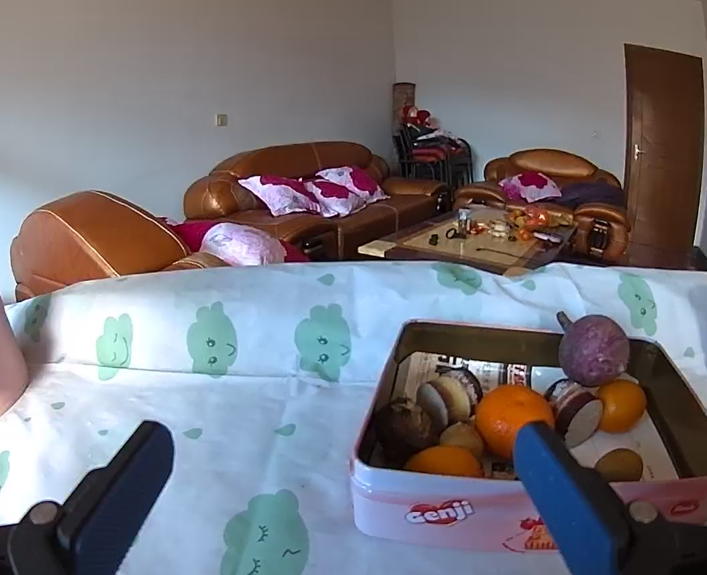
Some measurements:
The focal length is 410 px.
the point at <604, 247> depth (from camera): 2.85 metres
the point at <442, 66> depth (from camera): 4.09 metres
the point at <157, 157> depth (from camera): 2.31 metres
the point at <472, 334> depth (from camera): 0.28 metres
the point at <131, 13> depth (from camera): 1.85 metres
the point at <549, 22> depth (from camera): 3.30 metres
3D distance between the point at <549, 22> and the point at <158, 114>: 3.86 metres
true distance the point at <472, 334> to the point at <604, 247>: 3.24 metres
